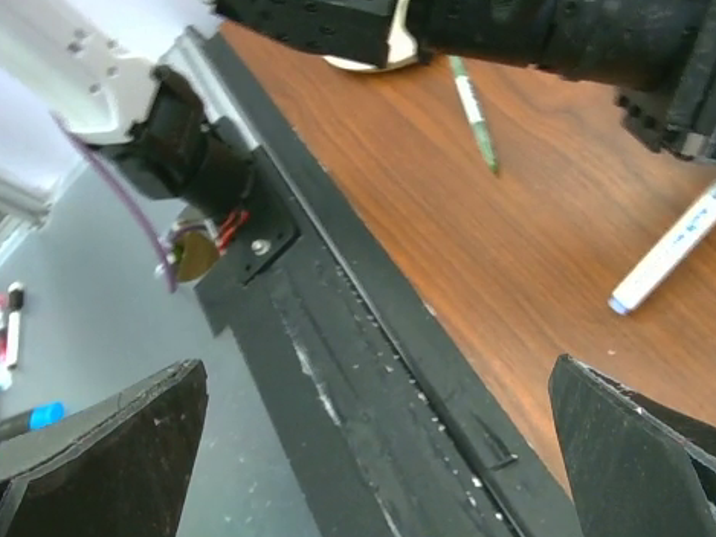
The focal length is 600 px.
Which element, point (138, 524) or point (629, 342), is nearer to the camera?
point (138, 524)

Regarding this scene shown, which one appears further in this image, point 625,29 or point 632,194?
point 632,194

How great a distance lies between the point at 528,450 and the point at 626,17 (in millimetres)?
232

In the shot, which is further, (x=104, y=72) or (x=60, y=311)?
(x=60, y=311)

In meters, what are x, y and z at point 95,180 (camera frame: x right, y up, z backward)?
(-0.319, 0.106, -0.746)

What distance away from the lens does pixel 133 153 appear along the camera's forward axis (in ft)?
1.485

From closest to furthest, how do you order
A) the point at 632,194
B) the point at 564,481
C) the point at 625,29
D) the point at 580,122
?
the point at 625,29
the point at 564,481
the point at 632,194
the point at 580,122

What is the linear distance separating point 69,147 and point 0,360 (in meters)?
0.273

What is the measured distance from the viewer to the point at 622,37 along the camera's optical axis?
23.8 cm

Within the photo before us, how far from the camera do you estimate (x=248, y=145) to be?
0.601 meters

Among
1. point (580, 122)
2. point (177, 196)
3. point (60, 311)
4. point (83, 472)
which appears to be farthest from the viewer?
point (60, 311)

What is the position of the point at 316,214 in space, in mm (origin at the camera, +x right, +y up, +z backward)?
(-34, 45, -513)

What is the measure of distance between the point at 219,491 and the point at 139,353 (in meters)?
0.179

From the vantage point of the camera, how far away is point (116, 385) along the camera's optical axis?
1.884 feet

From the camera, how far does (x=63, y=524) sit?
0.083 meters

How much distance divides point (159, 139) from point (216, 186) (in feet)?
0.264

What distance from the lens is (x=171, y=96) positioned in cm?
46.6

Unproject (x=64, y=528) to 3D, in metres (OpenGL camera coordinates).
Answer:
(-0.041, -0.036, -0.083)

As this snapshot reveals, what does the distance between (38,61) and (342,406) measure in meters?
0.295

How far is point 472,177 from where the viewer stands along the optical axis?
1.427 feet

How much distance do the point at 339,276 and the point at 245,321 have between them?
9.6cm

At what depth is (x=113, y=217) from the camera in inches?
27.10

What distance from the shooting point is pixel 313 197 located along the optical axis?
0.523m
